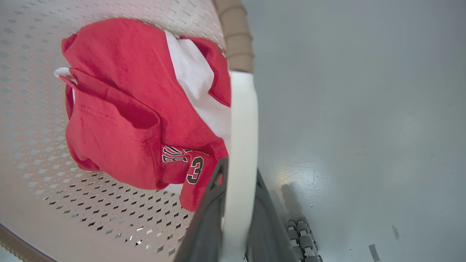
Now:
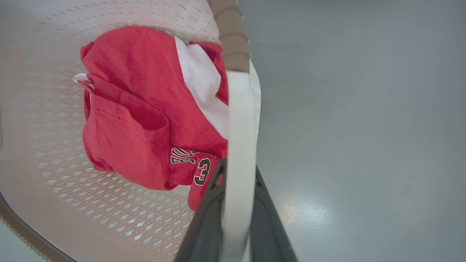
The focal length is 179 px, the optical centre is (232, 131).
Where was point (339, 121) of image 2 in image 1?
[320, 15]
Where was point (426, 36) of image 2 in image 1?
out of view
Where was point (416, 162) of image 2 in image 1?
[367, 35]
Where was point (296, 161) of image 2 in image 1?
[294, 46]
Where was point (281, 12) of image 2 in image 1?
out of view
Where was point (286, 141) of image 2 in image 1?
[287, 33]
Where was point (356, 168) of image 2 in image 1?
[332, 45]
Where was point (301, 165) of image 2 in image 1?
[298, 48]
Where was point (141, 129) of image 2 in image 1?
moved
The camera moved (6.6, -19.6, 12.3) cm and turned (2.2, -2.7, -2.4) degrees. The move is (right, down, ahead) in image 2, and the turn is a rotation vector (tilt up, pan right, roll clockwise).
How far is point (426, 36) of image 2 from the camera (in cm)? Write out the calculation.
In image 1: out of view, so can't triangulate
Depth: about 18.3 cm
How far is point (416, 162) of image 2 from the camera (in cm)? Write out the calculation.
In image 1: (367, 35)
Lens distortion: too large to triangulate
Depth: about 20.1 cm
